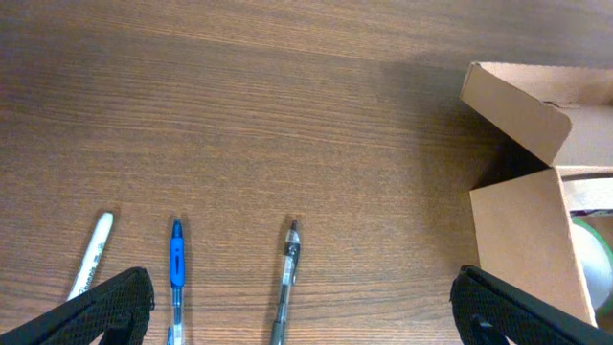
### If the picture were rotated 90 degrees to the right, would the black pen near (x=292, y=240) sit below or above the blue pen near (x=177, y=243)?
below

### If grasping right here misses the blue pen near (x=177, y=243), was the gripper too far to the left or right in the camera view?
right

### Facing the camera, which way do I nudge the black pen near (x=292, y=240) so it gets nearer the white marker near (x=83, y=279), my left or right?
right

